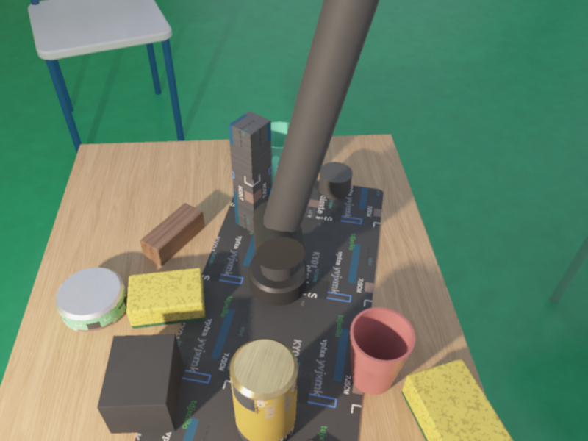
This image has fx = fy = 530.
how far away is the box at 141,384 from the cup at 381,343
My estimate is 0.276 m.
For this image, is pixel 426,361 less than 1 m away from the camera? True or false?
true
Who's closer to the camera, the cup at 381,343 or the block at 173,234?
The cup, by the look of it.
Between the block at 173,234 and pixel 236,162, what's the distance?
Estimated: 0.138 m.
